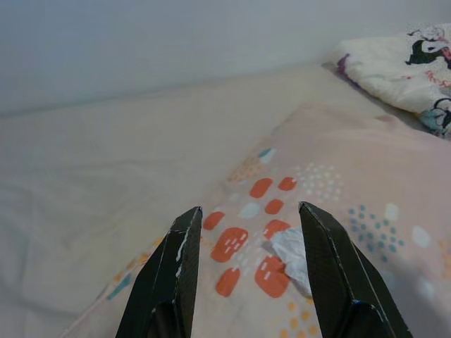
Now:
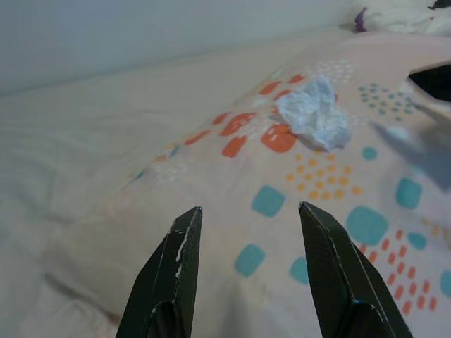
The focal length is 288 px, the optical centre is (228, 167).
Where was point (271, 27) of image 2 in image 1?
[256, 65]
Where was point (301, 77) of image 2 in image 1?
[293, 188]
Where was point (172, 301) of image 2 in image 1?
on the gripper
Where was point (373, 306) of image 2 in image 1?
on the gripper
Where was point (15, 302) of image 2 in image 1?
out of view
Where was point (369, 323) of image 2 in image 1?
on the gripper
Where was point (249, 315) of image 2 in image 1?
out of view
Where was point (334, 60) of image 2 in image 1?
[325, 169]
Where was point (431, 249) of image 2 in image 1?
out of view
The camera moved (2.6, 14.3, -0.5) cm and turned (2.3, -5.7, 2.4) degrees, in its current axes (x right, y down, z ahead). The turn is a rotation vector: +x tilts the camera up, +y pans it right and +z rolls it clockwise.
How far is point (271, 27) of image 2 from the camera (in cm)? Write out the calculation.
Same point in image 1: (256, 65)
Lens distortion: small
With the camera's turn undone = (256, 65) rotated by (-2.3, 5.7, -2.4) degrees = (281, 75)
Shift in y = 75 - 27 = 48 px
Pixels from centre = 75 - 167 = -92 px
Depth = (focal length * move down - pixels from centre * move ahead) / shift = (288 * 14.3 - (-92) * (-0.5)) / 48 = (4118.4 - 46) / 48 = 4072.4 / 48 = 84.8 cm
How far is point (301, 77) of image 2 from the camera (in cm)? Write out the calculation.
Same point in image 1: (293, 188)
Lens distortion: small
With the camera's turn undone = (293, 188) rotated by (-2.3, 5.7, -2.4) degrees = (325, 197)
Shift in y = 197 - 77 = 120 px
Pixels from centre = 197 - 167 = 30 px
Depth = (focal length * move down - pixels from centre * move ahead) / shift = (288 * 14.3 - 30 * (-0.5)) / 120 = (4118.4 - (-15)) / 120 = 4133.4 / 120 = 34.4 cm
